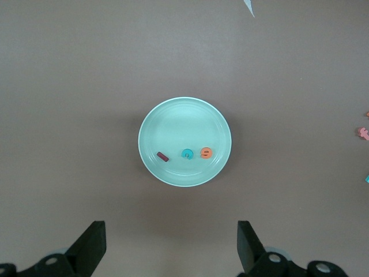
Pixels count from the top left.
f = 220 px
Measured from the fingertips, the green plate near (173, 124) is 33.5 centimetres away.
